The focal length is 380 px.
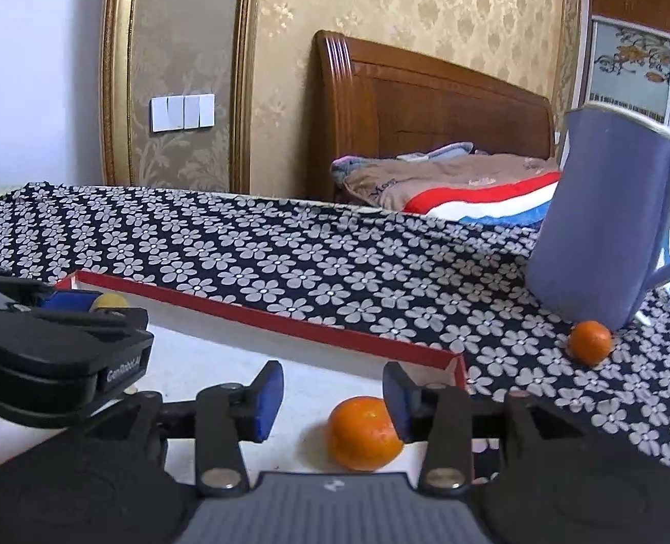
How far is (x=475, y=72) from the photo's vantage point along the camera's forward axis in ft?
4.921

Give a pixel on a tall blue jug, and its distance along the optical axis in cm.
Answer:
(605, 219), 31.6 cm

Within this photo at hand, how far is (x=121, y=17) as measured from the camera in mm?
651

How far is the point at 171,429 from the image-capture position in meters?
0.079

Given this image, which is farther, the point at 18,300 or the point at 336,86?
the point at 336,86

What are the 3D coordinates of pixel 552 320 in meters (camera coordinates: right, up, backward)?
(0.229, -0.050, -0.352)

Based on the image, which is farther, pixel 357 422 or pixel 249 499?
pixel 357 422

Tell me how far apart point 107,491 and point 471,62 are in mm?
1934

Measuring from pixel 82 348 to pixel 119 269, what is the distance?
30.9cm

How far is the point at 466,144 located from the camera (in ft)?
4.770

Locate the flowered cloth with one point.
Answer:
(293,259)

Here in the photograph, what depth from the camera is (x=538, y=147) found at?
198.0cm

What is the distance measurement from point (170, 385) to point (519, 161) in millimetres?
1715

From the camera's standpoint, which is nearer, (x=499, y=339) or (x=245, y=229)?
(x=499, y=339)

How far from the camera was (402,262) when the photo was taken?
43.1 cm

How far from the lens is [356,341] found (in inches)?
9.88

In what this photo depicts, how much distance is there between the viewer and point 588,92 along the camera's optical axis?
2553mm

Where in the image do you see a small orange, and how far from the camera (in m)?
(590, 341), 0.284 m

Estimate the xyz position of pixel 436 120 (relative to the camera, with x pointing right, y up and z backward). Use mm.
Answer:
(396, 593, -1379)

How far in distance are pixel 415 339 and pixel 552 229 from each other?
0.714ft
